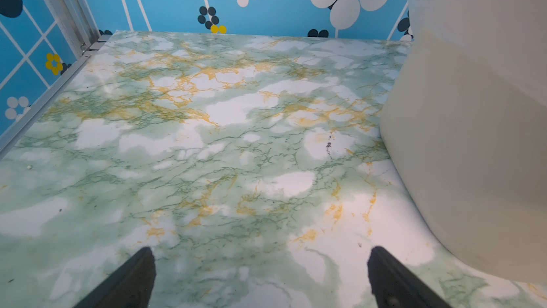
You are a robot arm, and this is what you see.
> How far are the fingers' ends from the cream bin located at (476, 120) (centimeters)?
around 15.0 cm
